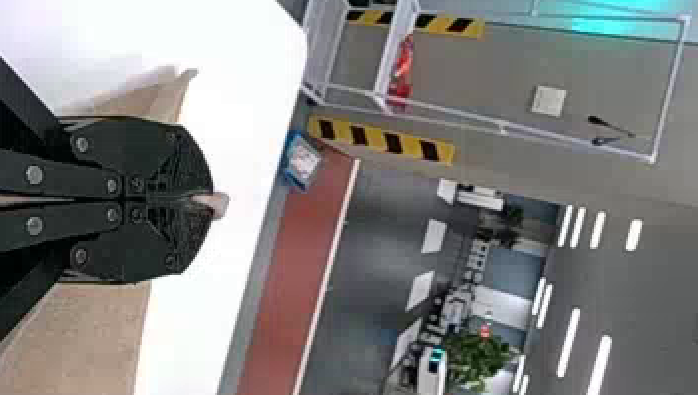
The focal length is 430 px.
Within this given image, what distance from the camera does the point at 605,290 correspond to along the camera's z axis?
629.6 centimetres

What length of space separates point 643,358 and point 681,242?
123.6cm

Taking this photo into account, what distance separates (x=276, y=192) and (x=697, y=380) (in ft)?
11.237

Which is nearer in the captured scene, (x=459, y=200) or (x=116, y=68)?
(x=116, y=68)

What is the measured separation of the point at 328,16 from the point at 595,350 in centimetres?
615.4

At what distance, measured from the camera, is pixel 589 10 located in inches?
75.26

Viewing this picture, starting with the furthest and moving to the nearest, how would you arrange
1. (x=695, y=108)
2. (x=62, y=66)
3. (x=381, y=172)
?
(x=381, y=172) → (x=695, y=108) → (x=62, y=66)

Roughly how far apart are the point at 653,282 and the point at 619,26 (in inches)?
147.28

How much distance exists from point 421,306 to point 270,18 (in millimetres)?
7912

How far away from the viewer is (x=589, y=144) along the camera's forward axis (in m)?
1.645

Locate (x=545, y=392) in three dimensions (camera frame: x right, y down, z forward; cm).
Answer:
(399.7, 395.8, 862.1)

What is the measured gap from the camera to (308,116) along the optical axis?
232.2 cm

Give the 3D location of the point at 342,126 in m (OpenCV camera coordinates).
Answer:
(-0.035, -0.370, 2.269)

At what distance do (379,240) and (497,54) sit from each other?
2605 mm

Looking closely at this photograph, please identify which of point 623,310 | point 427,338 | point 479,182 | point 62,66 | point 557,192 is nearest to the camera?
point 62,66

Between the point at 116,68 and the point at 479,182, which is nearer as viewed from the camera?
the point at 116,68

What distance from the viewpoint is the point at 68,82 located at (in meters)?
0.327

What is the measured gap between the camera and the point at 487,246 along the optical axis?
14.298 m

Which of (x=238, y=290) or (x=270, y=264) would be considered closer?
(x=238, y=290)

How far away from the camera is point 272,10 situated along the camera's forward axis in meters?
0.523

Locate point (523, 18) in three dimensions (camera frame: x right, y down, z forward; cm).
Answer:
(83.0, -84.8, 202.9)

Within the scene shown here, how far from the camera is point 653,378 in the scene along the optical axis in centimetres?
390.8

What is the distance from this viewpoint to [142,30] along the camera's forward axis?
0.373 m
